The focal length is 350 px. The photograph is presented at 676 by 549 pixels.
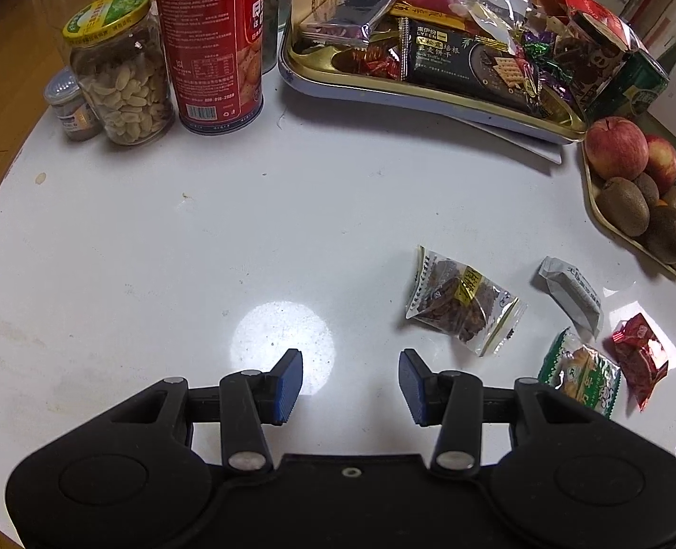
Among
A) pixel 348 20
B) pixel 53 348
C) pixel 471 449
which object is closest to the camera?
pixel 471 449

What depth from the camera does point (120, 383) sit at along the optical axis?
0.171 m

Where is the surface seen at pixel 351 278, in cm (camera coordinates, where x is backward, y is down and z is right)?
(-21.6, 0.2, 0.8)

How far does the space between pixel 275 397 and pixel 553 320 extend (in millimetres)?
217

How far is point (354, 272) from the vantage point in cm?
21.7

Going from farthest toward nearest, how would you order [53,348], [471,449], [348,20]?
1. [348,20]
2. [53,348]
3. [471,449]

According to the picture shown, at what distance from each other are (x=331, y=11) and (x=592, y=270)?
30.4 centimetres

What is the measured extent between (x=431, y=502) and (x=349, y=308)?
0.160m

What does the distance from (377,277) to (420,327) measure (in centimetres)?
4.1

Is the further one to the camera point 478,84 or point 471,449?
point 478,84

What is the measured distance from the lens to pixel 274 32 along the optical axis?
24.6cm

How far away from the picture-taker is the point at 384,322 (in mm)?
208

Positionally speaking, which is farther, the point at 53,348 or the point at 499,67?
the point at 499,67

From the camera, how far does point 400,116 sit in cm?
27.6

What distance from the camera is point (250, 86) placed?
0.220 m

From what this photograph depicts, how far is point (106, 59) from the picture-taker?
5.95 inches

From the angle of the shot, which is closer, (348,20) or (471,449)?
(471,449)

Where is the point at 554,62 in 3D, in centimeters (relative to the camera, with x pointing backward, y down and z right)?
(-27.6, -22.9, 23.1)

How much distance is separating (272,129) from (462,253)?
0.168 metres

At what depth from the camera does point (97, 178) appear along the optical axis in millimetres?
216

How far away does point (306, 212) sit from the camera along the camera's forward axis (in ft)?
0.748

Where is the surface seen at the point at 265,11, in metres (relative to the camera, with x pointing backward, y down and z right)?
(-0.215, -0.203, -0.059)

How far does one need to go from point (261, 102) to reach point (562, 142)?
0.264 metres
